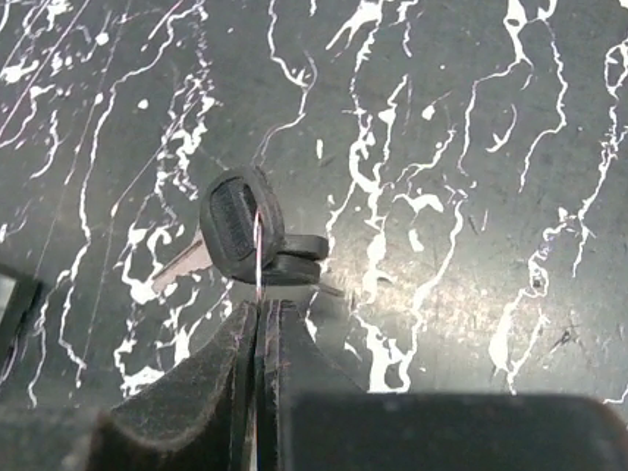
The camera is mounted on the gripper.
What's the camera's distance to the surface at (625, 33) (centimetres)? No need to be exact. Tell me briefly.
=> The surface at (625, 33) is at a depth of 30 centimetres.
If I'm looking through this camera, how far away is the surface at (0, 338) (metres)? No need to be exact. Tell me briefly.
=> The z-distance from the camera to the surface at (0, 338) is 0.29 metres.
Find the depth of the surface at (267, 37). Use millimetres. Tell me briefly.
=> In this image, the depth of the surface at (267, 37) is roughly 318 millimetres.
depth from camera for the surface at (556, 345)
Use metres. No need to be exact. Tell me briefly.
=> In this image, the depth of the surface at (556, 345) is roughly 0.28 metres.
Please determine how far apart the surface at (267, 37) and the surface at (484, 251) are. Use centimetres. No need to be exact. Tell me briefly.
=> As the crow flies, the surface at (267, 37) to the surface at (484, 251) is 16 centimetres.
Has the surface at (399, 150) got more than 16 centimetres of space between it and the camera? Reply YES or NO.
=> YES
